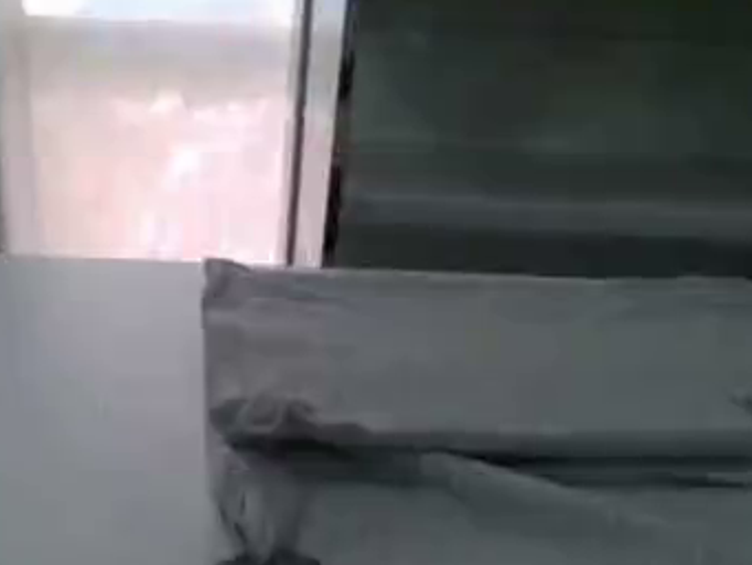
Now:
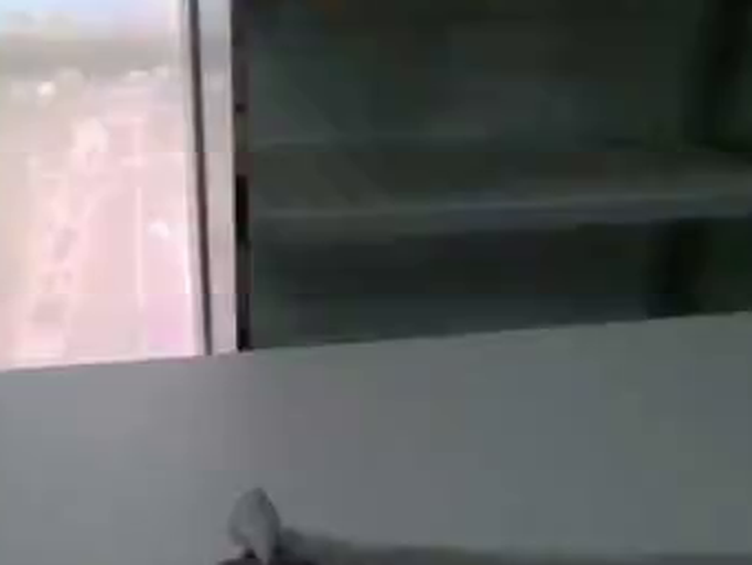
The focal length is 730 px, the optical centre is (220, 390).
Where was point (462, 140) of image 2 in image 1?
[561, 156]
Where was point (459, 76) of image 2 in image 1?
[566, 91]
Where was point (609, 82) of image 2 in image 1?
[723, 111]
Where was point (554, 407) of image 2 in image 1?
[634, 333]
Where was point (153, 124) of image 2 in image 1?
[255, 118]
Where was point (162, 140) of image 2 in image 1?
[262, 134]
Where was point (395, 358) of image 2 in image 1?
[478, 285]
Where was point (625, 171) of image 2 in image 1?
[731, 194]
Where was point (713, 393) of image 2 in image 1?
out of view
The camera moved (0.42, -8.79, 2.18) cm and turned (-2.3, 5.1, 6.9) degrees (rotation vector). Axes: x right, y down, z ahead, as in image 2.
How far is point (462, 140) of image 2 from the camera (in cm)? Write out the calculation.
Match in image 1: (561, 156)
Lens distortion: small
With the camera's turn undone = (561, 156) rotated by (2.3, -5.1, -6.9) degrees = (458, 97)
Disparity in y = 97 - 140 = -43 px
Pixels from centre = 97 - 390 = -293 px
Depth = (focal length * move down - pixels from centre * move ahead) / disparity = (730 * (-8.79) - (-293) * 2.18) / (-43) = (-6416.7 - (-638.74)) / (-43) = -5777.96 / (-43) = 134.4 cm
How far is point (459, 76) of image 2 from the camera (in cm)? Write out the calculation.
Match in image 1: (566, 91)
Lens distortion: small
With the camera's turn undone = (566, 91) rotated by (2.3, -5.1, -6.9) degrees = (456, 32)
Disparity in y = 32 - 76 = -44 px
Pixels from centre = 32 - 390 = -358 px
Depth = (focal length * move down - pixels from centre * move ahead) / disparity = (730 * (-8.79) - (-358) * 2.18) / (-44) = (-6416.7 - (-780.44)) / (-44) = -5636.26 / (-44) = 128.1 cm
